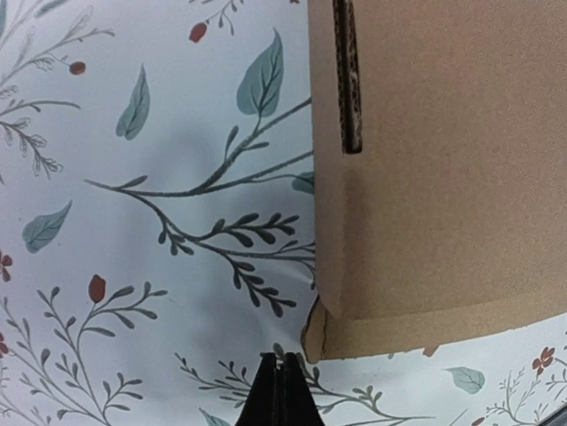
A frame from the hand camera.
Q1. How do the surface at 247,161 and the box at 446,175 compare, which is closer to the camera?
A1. box at 446,175

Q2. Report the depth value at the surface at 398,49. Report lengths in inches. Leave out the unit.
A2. 2.6

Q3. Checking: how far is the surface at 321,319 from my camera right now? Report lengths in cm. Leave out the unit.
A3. 10.5

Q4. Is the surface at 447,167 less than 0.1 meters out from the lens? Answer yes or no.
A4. Yes.

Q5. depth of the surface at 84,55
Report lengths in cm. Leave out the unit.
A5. 9.2

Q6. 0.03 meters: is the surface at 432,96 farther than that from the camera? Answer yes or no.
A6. Yes.

